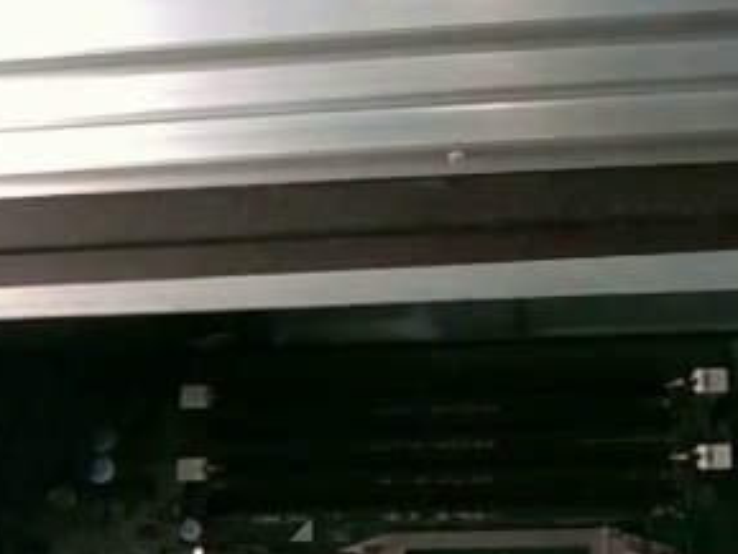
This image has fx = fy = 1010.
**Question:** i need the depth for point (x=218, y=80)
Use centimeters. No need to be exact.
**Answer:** 34 cm.

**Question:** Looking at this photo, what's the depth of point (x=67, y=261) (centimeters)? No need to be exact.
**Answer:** 15 cm.

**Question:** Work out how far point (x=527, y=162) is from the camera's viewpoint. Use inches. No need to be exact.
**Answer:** 13 in.

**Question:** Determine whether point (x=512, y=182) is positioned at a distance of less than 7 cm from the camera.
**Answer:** No.

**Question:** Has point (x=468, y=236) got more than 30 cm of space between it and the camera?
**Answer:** No.

